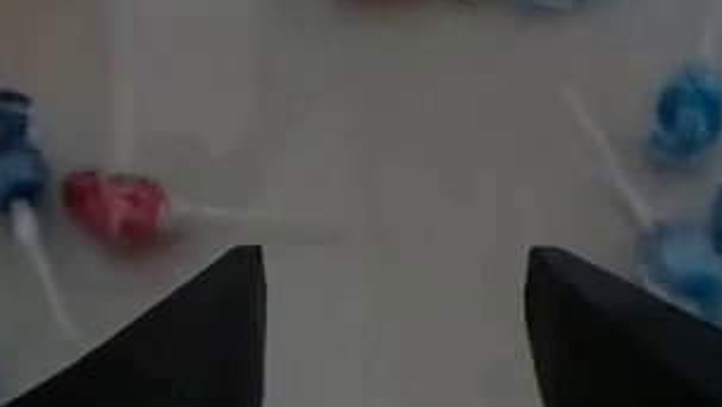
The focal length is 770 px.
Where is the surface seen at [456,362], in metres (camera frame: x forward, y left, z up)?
(0.201, -0.024, -0.040)

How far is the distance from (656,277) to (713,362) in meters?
0.132

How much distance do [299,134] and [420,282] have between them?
0.063m

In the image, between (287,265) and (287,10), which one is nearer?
(287,265)

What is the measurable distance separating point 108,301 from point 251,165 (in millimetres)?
58

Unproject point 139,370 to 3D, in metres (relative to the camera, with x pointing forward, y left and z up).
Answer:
(0.069, 0.020, -0.015)

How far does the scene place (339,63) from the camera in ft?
0.847

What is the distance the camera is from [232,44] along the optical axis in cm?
26.5

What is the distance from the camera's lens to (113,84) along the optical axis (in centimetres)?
25.5

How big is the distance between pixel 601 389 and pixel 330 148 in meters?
0.161

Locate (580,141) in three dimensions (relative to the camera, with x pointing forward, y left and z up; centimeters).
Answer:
(23.8, -6.7, 1.9)

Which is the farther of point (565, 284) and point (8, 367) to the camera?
point (8, 367)

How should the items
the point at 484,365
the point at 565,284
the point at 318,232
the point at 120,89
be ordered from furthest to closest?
the point at 120,89 > the point at 318,232 > the point at 484,365 > the point at 565,284

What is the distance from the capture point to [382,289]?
0.212 meters

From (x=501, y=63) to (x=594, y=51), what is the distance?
0.032 meters

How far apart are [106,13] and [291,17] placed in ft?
0.225

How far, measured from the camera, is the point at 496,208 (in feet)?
0.739

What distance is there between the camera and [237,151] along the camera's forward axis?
0.784 feet

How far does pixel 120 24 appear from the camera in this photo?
27.1 centimetres

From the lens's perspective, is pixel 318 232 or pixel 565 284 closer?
pixel 565 284

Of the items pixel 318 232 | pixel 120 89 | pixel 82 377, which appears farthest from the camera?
pixel 120 89

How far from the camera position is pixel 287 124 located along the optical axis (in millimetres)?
244

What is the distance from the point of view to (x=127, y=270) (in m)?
0.217
